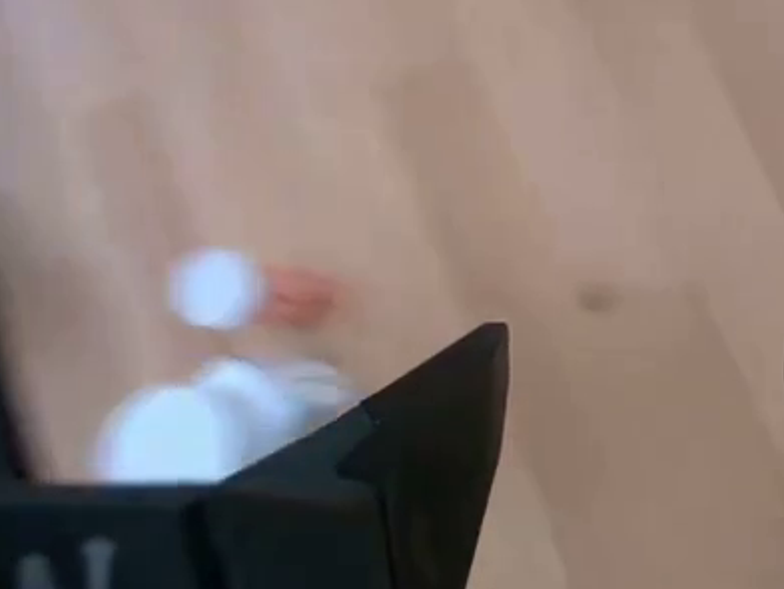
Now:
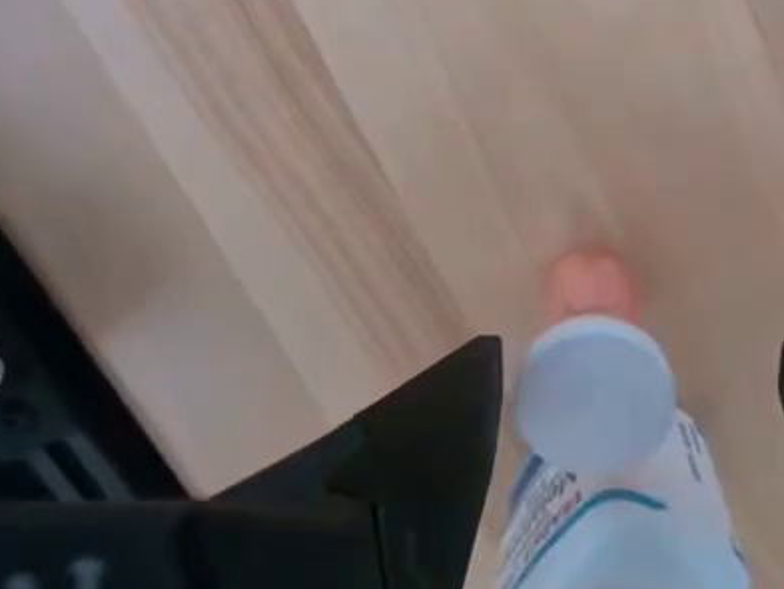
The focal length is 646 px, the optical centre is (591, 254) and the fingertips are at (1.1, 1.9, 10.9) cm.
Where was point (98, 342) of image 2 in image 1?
[24, 360]
